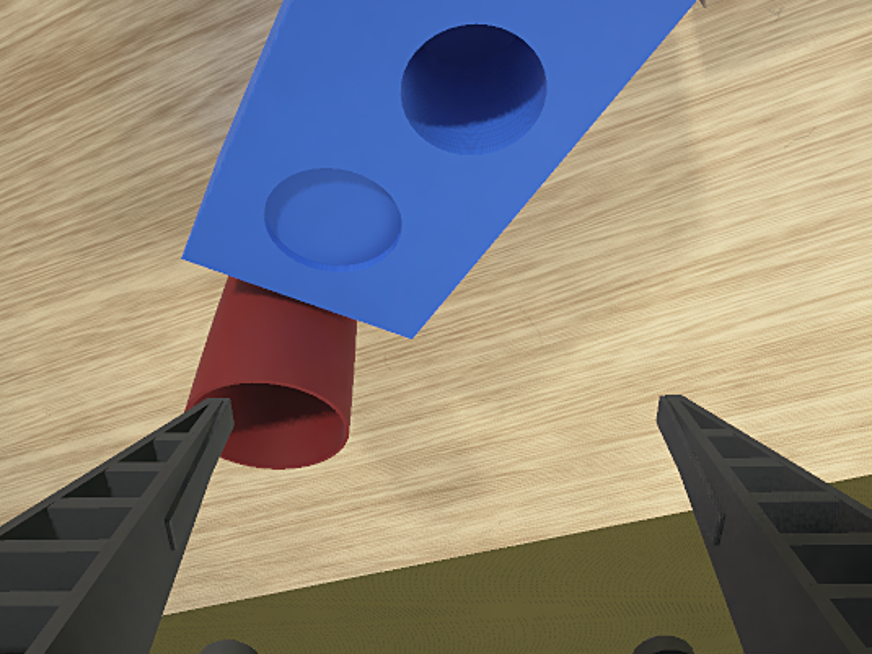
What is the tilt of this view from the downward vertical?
about 49 deg

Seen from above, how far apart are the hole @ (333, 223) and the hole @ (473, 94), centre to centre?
about 55 millimeters

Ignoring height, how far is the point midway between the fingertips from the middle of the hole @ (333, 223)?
about 40 millimeters

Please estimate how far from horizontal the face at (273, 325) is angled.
about 89 deg

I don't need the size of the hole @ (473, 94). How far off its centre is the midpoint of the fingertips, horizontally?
about 16 millimeters

